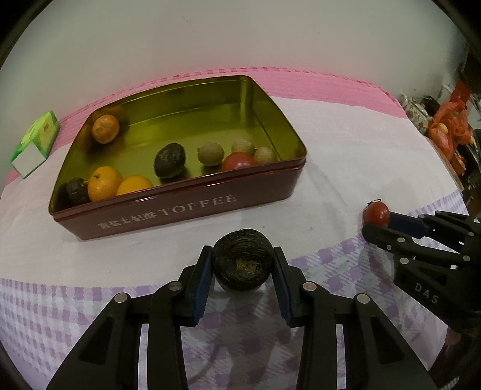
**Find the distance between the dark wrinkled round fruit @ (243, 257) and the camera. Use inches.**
The estimated depth of the dark wrinkled round fruit @ (243, 257) from the camera is 4.1 in.

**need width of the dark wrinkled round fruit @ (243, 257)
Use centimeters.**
From the image, the width of the dark wrinkled round fruit @ (243, 257) is estimated at 3.7 cm.

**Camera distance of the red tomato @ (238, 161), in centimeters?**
The distance between the lens and the red tomato @ (238, 161) is 15.7 cm.

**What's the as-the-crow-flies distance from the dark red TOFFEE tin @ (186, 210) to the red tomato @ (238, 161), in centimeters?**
The estimated distance from the red tomato @ (238, 161) to the dark red TOFFEE tin @ (186, 210) is 6.0 cm.

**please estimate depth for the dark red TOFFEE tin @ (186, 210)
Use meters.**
The dark red TOFFEE tin @ (186, 210) sits 0.142 m from the camera.

